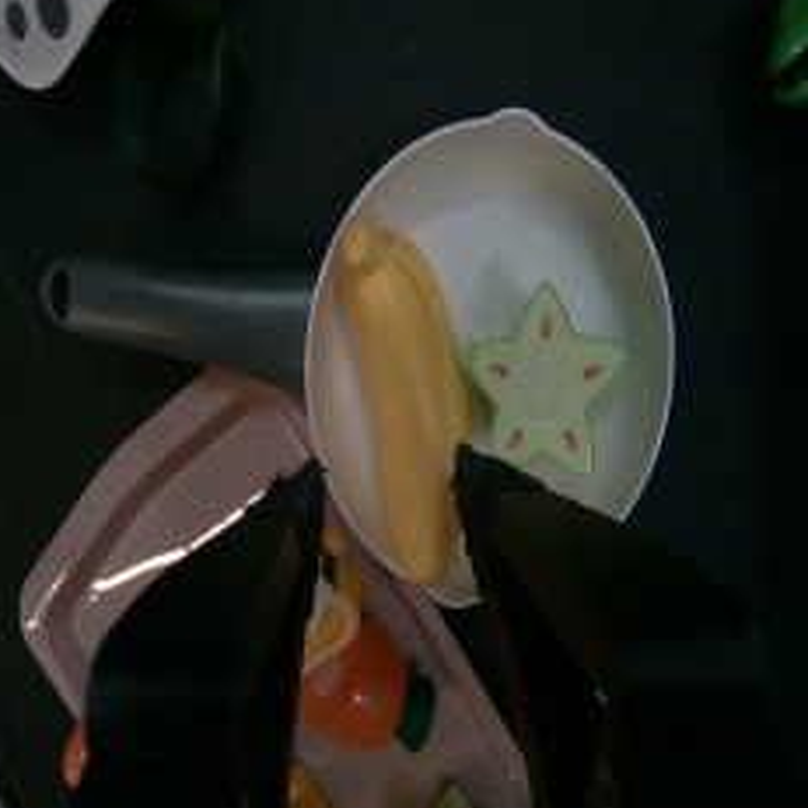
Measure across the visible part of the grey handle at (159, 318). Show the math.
Physical size ≈ 8.7 cm
Edges: (47, 308), (305, 333)
Size in pixels = sqrt((305 - 47)^2 + (333 - 308)^2) = 259 px
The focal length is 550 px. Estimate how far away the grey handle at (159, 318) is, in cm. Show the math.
Depth = focal length * physical size / size in pixels = 550 * 8.7 / 259 = 18.5 cm
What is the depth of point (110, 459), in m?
0.220
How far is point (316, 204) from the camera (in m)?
0.201
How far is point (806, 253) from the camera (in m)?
0.178
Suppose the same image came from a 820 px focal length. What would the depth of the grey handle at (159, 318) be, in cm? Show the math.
Depth = focal length * physical size / size in pixels = 820 * 8.7 / 259 = 27.5 cm
